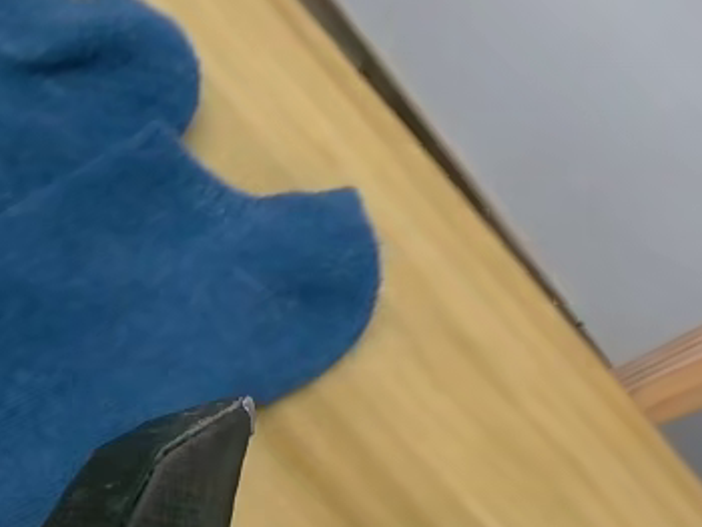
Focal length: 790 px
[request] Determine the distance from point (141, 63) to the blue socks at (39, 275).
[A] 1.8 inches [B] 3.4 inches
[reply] [B]
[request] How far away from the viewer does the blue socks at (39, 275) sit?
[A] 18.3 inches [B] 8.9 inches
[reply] [B]
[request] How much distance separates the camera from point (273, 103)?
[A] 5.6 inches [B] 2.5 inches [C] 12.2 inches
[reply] [C]
